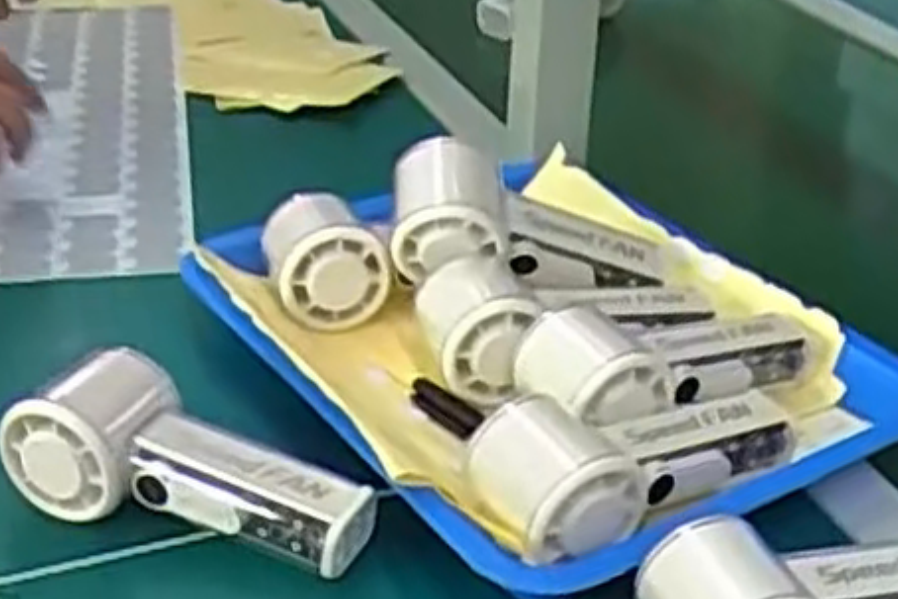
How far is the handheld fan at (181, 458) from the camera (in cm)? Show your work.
Edges: (21, 397), (334, 580)
Actual size: about 15.1 cm
Apparent size = sqrt((334 - 21)^2 + (580 - 397)^2) = 363 px
Focal length: about 1330 px
Distance = focal length * actual size / apparent size = 1330 * 15.1 / 363 = 55.3 cm
